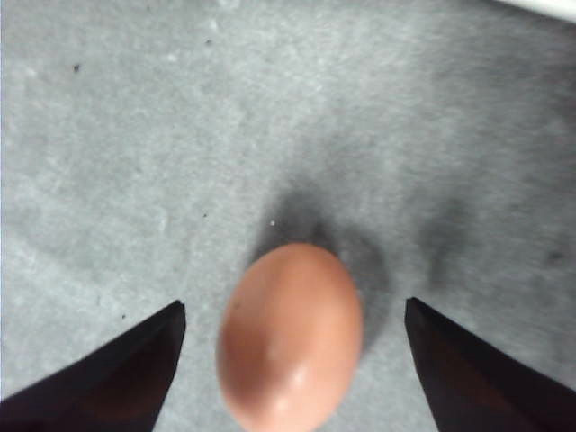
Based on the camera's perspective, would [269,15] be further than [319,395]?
Yes

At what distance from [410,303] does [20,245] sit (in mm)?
160

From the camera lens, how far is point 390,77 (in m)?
0.143

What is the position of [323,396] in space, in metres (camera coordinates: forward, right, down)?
(0.111, 0.008, 0.049)

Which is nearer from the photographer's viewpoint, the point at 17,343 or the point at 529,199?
the point at 529,199

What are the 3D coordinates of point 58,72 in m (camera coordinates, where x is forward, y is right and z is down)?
(0.171, -0.099, -0.060)

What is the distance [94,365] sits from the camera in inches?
3.30

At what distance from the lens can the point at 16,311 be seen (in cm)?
17.1

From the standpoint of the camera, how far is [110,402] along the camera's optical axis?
0.269 ft

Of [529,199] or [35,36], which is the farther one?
[35,36]

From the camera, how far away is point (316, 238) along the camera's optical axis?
14.7 centimetres

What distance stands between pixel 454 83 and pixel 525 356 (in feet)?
0.306

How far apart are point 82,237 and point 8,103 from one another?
0.069 metres

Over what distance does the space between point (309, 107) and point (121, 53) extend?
82 millimetres

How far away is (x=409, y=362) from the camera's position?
0.458 ft

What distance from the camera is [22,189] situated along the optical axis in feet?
0.567

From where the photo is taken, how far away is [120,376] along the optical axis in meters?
0.085

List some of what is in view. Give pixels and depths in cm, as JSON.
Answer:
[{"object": "egg", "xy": [290, 337], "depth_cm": 11.0}]
